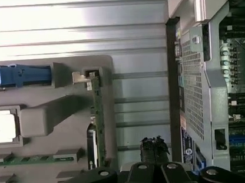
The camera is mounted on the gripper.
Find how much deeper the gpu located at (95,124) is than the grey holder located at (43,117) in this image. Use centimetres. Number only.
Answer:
6.4
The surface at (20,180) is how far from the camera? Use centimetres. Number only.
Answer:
39.5
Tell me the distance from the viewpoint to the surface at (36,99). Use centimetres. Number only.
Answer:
38.3
